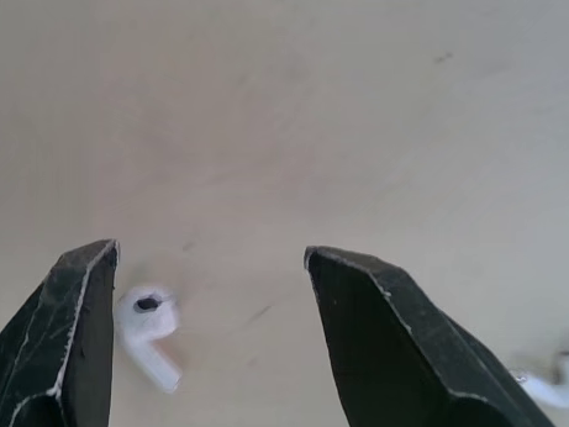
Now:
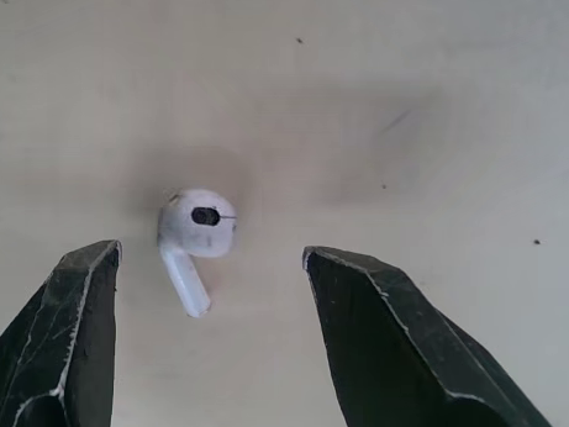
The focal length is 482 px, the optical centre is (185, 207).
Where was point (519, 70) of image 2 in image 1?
hidden
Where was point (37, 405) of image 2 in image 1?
on the gripper
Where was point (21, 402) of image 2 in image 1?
on the gripper
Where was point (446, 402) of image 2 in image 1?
on the gripper
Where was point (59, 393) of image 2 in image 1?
on the gripper
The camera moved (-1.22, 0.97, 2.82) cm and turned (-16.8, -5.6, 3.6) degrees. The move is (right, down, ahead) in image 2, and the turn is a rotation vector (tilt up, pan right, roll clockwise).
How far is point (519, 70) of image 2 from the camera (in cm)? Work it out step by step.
Same point in image 1: hidden, so can't triangulate
Estimated depth: about 9.9 cm
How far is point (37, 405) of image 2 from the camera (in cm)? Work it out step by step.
Same point in image 1: it moves with the camera, so can't triangulate
Estimated depth: about 5.9 cm
